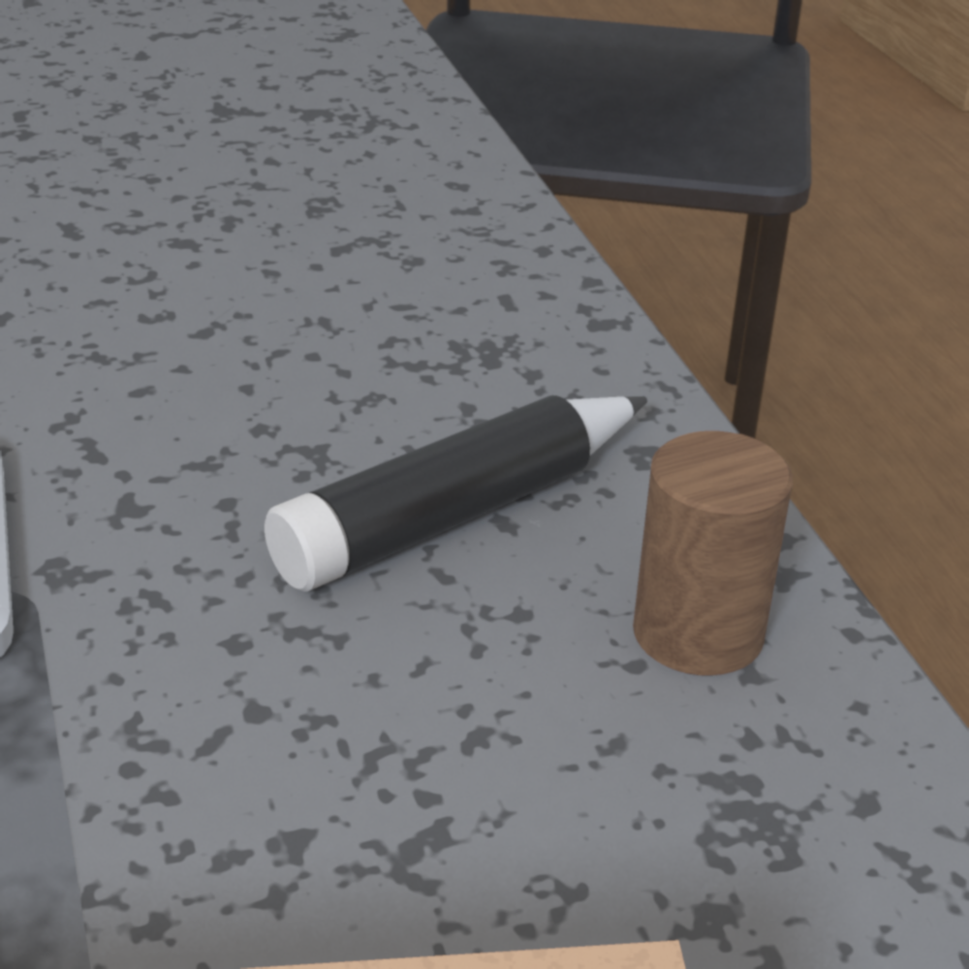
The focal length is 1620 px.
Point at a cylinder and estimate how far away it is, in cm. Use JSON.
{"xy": [710, 551], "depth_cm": 29.4}
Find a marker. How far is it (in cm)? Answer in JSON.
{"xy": [438, 486], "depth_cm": 33.3}
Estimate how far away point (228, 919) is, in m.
0.262
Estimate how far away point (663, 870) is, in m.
0.273
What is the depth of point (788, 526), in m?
0.352
